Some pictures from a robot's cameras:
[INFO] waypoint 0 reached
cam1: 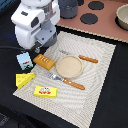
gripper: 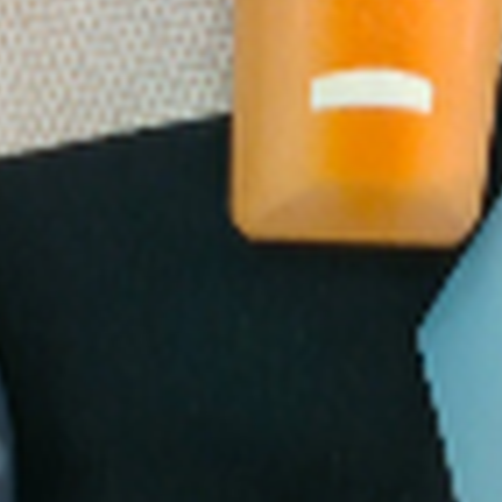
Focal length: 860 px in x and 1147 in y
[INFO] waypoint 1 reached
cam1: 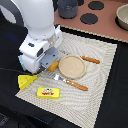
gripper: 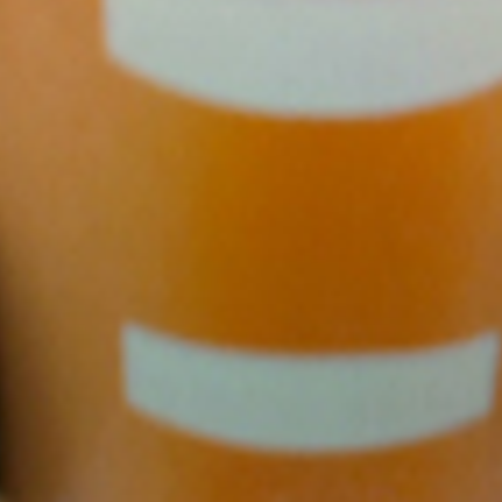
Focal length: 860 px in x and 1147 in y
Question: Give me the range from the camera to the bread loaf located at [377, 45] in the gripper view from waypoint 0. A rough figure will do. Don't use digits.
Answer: one hundred forty-seven millimetres

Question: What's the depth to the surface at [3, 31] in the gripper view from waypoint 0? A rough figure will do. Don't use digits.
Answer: one hundred sixty-five millimetres

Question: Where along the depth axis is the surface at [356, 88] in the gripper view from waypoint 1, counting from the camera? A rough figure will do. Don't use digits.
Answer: sixty-five millimetres

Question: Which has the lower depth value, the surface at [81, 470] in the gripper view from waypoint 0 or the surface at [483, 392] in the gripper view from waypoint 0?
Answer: the surface at [483, 392] in the gripper view from waypoint 0

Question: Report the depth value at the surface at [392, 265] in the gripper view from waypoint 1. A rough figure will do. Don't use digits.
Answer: seventy millimetres

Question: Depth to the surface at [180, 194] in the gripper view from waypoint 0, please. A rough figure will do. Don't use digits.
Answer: one hundred seventy-seven millimetres

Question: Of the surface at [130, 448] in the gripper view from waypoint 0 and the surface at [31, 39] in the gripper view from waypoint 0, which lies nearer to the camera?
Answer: the surface at [31, 39] in the gripper view from waypoint 0

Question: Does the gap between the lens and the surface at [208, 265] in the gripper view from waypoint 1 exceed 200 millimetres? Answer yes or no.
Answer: no

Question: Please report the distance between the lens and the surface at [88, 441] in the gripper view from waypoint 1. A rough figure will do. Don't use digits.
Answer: eighty-two millimetres

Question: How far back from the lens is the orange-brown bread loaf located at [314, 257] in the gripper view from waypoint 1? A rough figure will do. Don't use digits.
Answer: seventy millimetres

